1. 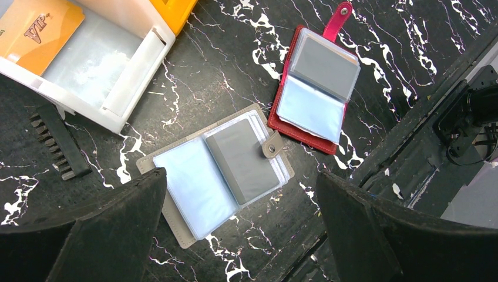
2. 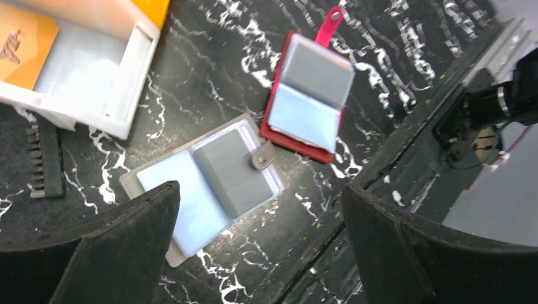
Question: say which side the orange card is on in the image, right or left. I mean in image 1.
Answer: left

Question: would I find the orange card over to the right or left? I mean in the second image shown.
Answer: left

